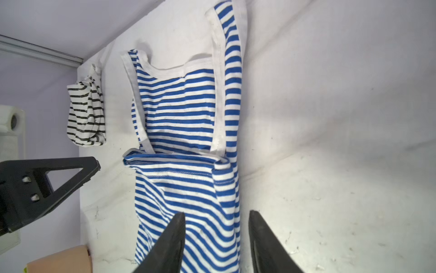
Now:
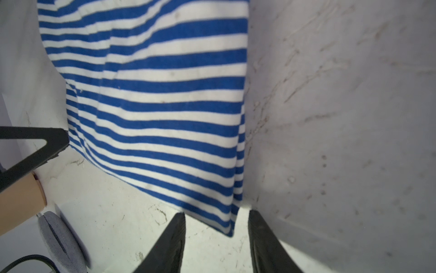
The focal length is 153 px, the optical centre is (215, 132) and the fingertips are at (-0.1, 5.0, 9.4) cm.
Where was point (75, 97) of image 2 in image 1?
[146, 240]
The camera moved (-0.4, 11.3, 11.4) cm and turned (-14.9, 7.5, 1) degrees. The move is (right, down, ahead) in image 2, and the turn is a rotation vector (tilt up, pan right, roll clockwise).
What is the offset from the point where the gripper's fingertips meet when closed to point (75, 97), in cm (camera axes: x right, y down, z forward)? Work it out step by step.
In image 1: (146, 240)
Lens distortion: small, but non-square pixels can throw off triangulation
Depth by eye: about 13.7 cm
Right of the camera: about -12.5 cm
Down from the camera: about -2.9 cm
Offset = (right, down, depth) - fingertips = (-12.5, -2.9, 13.7) - (-0.1, 5.0, 9.4) = (-12.4, -7.9, 4.3) cm
Is that point where the fingertips would close? no
